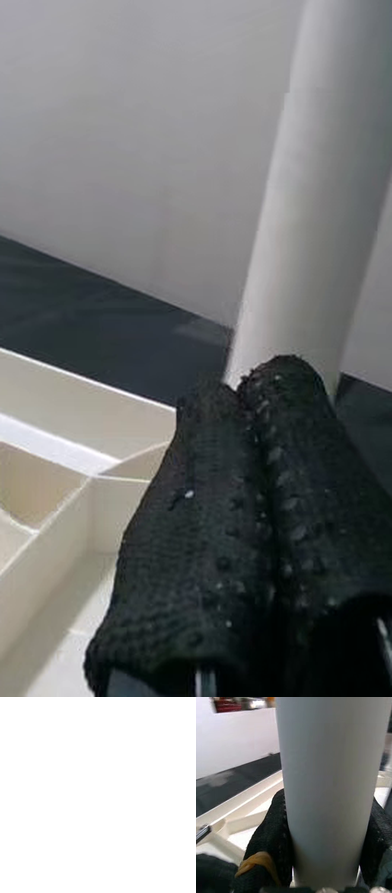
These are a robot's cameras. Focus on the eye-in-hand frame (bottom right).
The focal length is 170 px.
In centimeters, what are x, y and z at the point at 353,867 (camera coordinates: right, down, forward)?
(2.4, 3.0, 6.6)

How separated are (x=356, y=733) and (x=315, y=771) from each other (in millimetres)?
18

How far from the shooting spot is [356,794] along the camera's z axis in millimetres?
52

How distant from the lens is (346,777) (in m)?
0.051

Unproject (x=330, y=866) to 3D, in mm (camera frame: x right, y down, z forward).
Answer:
(14, 27, 62)

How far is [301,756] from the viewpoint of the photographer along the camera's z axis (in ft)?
0.172

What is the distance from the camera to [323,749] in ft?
0.167

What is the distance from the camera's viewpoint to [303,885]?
7.3cm

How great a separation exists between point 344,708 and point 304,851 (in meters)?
0.051

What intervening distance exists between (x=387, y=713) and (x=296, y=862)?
0.066 m

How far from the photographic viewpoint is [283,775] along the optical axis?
59 millimetres

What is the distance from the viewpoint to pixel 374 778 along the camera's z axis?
0.054 meters

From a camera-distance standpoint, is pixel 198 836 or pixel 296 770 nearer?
pixel 296 770

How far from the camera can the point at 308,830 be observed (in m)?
0.057

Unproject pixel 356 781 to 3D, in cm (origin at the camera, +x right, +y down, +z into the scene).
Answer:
(2.0, -0.4, 5.2)

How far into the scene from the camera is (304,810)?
2.19 inches

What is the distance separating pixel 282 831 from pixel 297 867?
0.067 feet

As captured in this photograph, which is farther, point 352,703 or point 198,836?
point 198,836

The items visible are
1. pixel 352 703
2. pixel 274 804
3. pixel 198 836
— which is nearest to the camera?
pixel 352 703

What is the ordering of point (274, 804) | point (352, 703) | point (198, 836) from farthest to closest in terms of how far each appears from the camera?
point (198, 836), point (274, 804), point (352, 703)

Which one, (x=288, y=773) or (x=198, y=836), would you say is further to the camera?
(x=198, y=836)

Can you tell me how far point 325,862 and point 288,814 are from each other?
0.023 metres
